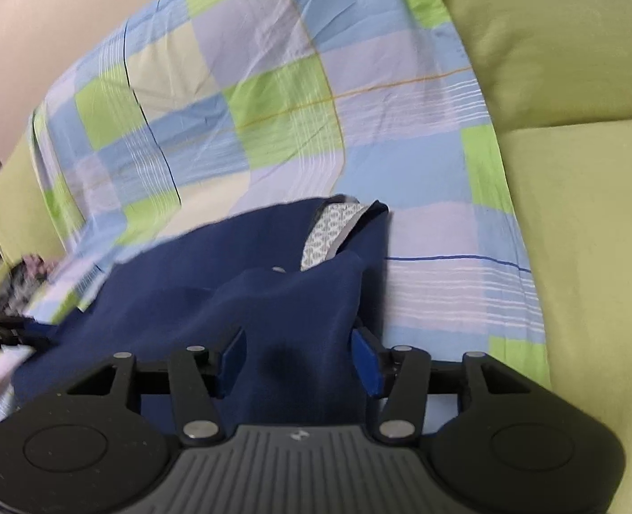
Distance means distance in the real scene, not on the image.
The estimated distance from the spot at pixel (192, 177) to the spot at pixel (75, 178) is 0.353 m.
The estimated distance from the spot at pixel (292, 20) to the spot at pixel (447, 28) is 0.211 m.
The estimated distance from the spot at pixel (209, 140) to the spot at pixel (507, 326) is 0.514 m.
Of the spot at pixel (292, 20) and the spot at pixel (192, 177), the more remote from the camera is the spot at pixel (192, 177).
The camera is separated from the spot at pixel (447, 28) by 0.323 m.
